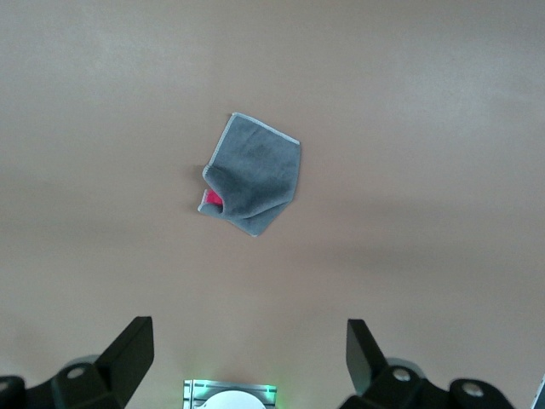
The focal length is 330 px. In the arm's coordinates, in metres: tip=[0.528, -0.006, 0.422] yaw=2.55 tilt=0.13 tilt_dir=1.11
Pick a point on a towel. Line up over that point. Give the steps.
Towel: pixel (250, 174)
Spot straight below the gripper: (261, 181)
Offset right in the image: about -0.019 m
Offset up in the image: about 0.012 m
Image right, in the arm's axes = (cos(yaw), sin(yaw)) = (cos(2.55), sin(2.55)) = (-0.830, 0.558)
Image up, in the arm's axes = (-sin(yaw), cos(yaw)) = (-0.558, -0.830)
Move = offset right * image right + offset up * image up = -0.019 * (-0.830, 0.558) + 0.012 * (-0.558, -0.830) = (0.009, -0.021) m
Goal = tip + move = (0.528, -0.006) + (0.009, -0.021) = (0.537, -0.027) m
Length of the move = sqrt(0.009^2 + (-0.021)^2) = 0.023 m
Lined up to begin with (within 0.02 m)? 0.023 >= 0.02, so no
